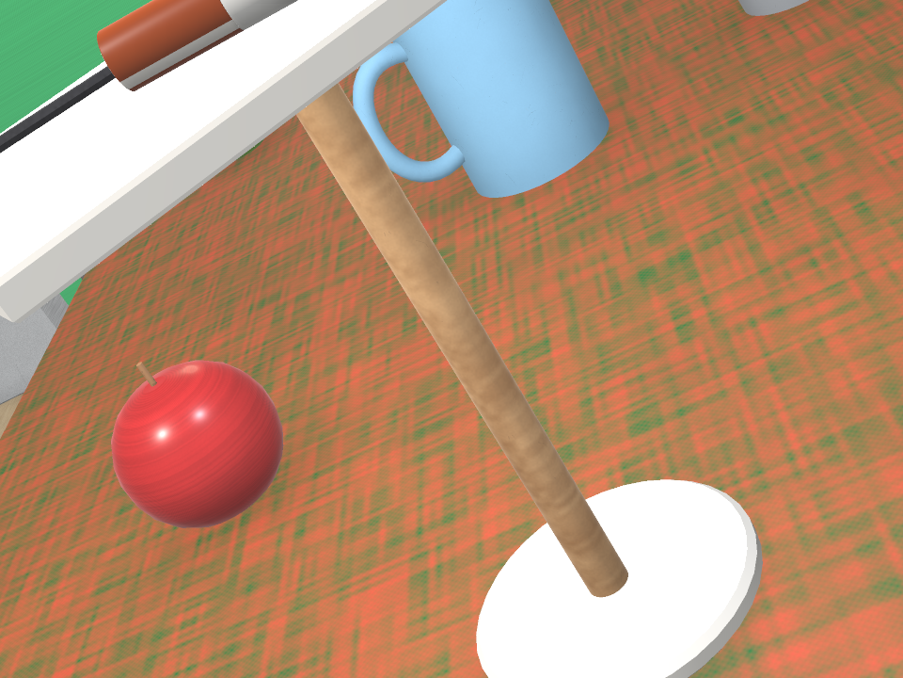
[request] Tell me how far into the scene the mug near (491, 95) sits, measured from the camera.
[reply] 24.7 in
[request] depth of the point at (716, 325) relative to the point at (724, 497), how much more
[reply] 3.6 in
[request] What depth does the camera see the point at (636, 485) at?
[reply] 16.0 in
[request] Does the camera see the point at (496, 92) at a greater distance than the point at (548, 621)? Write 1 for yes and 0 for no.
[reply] 1
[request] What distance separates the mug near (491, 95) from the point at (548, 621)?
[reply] 12.4 in
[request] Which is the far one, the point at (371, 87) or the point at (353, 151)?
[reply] The point at (371, 87)
